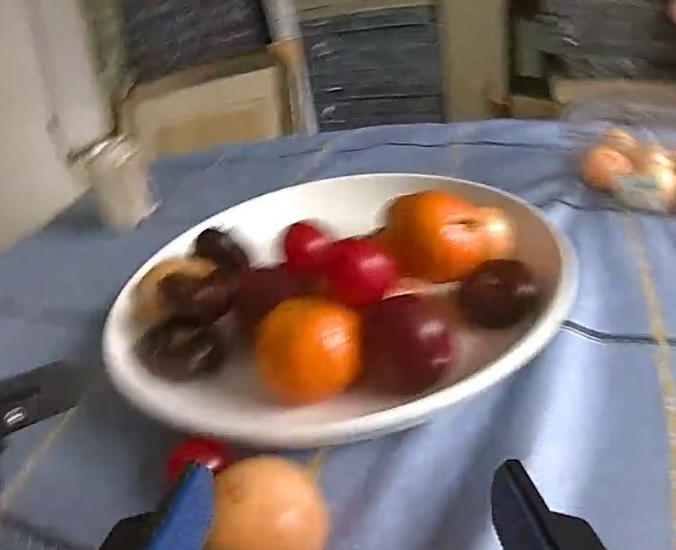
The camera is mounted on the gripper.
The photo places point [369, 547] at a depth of 0.16 m.
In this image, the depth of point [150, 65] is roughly 1.60 m.
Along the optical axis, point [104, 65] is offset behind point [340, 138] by 0.90 m.
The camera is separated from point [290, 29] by 1.35 m.
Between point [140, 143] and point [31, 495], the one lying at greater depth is point [140, 143].
